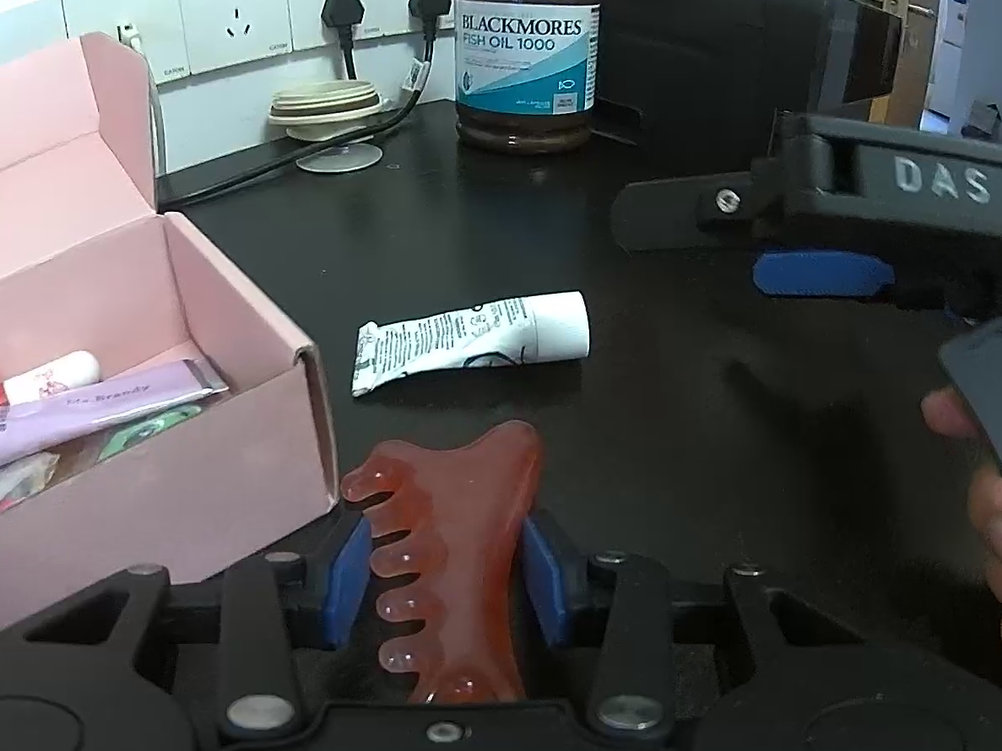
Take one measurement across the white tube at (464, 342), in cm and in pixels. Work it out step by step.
Physical size ≈ 8.6 cm
Opposite edges: (354, 361), (588, 322)
Apparent size = sqrt((588 - 354)^2 + (361 - 322)^2) = 237 px
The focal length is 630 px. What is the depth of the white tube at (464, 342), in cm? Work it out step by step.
Depth = focal length * physical size / apparent size = 630 * 8.6 / 237 = 22.9 cm
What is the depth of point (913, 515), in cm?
16.6
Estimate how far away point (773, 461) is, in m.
0.19
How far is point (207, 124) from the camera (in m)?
0.43
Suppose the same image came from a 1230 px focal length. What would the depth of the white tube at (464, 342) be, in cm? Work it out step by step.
Depth = focal length * physical size / apparent size = 1230 * 8.6 / 237 = 44.6 cm
